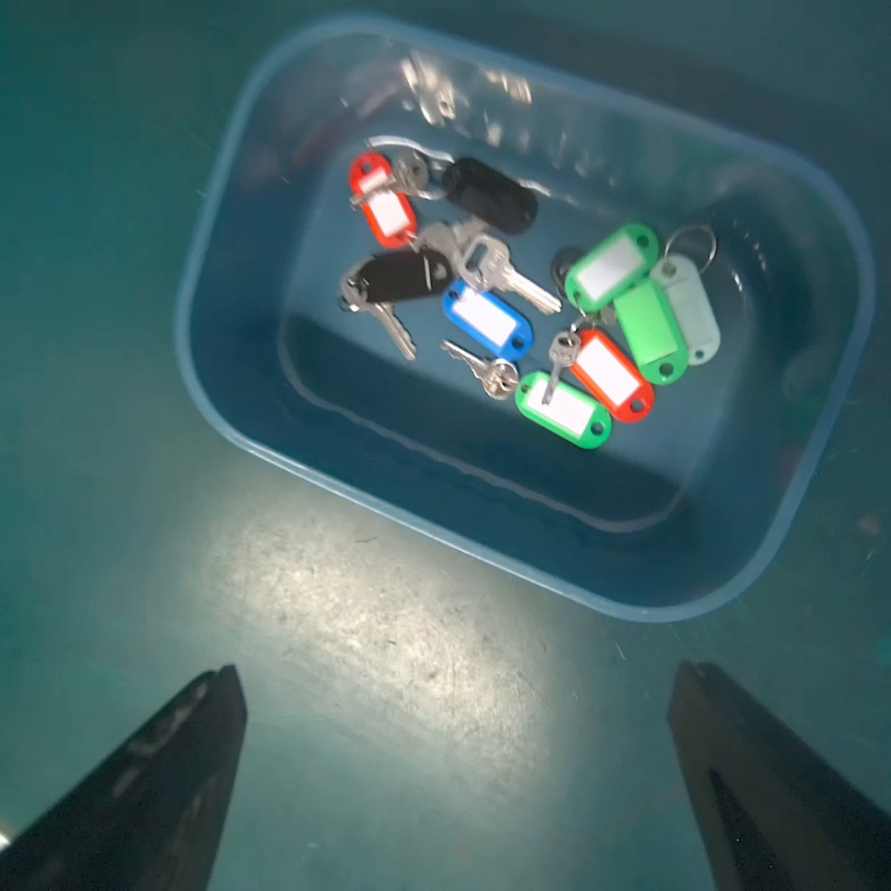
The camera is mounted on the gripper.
**Which way is the blue box near <649, 524> from the gripper, left or right?**
Right

**After going 430 mm forward, am I still short of the blue-tagged key near <480, 313>?**
No

**Check whether the orange-red tag near <386, 209> sits less than 160 mm away from the jaw tips.**
No

**Lateral offset direction of the green tag near <644, 310> relative to the TCP: left or right?**
Right

**What is the depth gap between the gripper fingertips and the blue box near <649, 524>, along the approach direction only?**
135 mm

